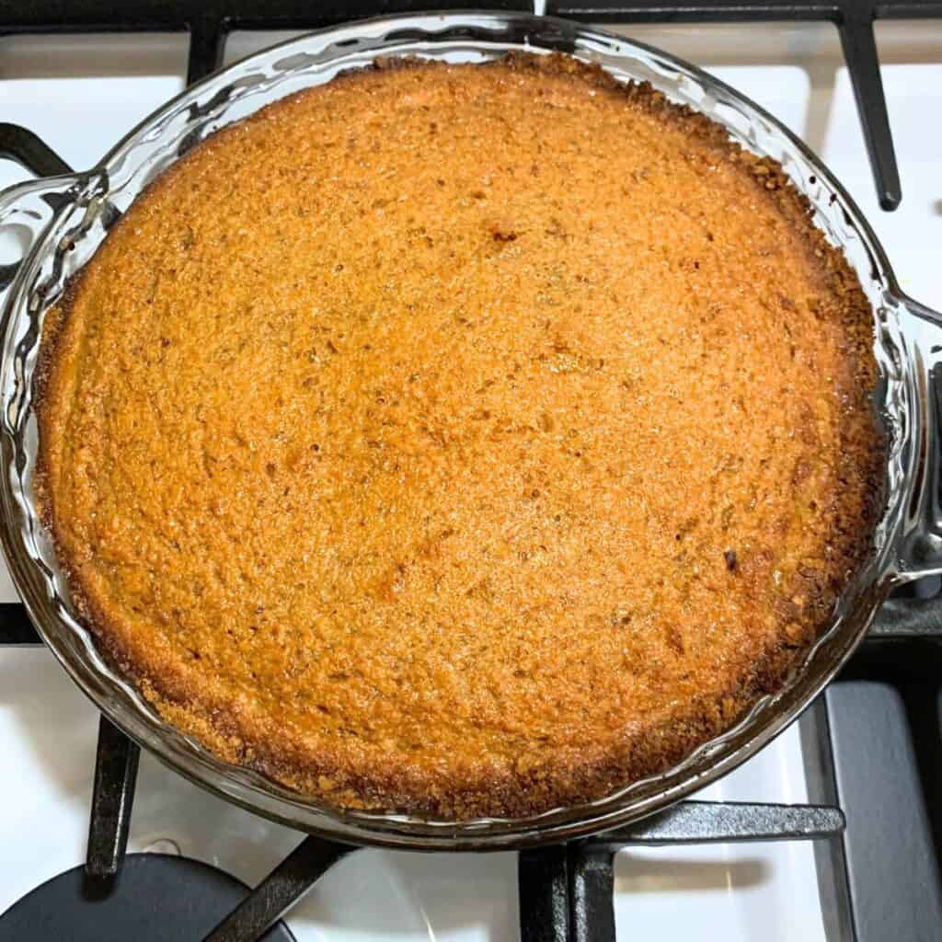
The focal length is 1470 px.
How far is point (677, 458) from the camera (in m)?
0.430
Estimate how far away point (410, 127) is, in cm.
47.8
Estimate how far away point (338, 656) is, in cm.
42.1
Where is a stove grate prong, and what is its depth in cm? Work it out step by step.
Pixel: (111, 800)
Edge pixels: (104, 879), (117, 728)
Size in the image = √((117 − 104)² + (879 − 728)²) = 152 px
Actual size ≈ 4.8 cm
Depth = focal length × actual size ÷ size in the image = 1470 × 4.8 ÷ 152 = 46.4 cm
